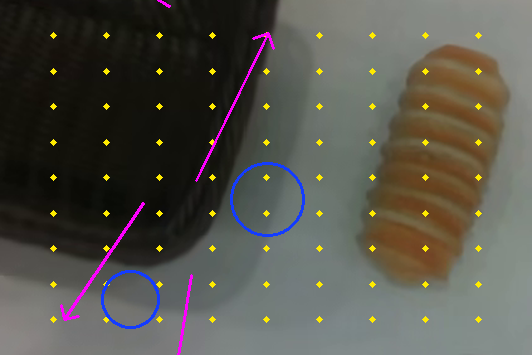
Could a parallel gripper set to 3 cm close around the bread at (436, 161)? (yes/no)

No

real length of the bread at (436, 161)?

14.3 cm

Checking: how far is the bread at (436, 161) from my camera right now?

42.0 cm

